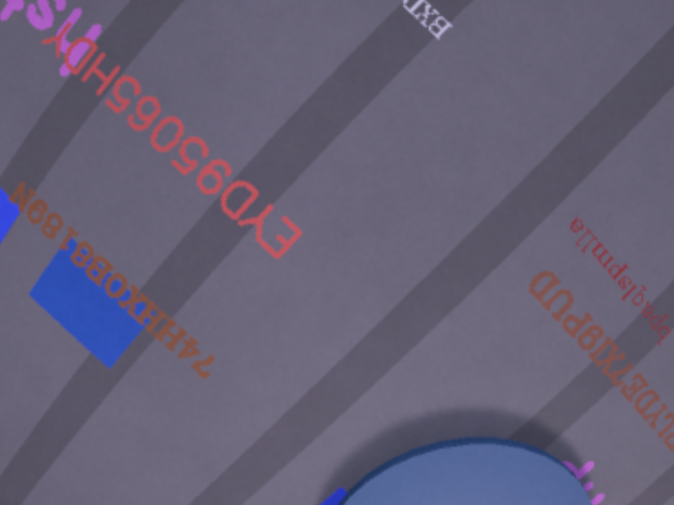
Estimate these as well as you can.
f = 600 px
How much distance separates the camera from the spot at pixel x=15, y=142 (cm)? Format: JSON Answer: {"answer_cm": 14}
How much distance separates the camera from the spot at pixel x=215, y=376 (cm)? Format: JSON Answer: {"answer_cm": 15}
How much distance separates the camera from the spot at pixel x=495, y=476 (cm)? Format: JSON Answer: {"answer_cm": 15}
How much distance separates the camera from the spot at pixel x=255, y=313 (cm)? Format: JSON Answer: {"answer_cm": 15}
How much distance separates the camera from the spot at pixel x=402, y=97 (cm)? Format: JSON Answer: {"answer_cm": 14}
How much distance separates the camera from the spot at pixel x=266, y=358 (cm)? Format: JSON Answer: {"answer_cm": 15}
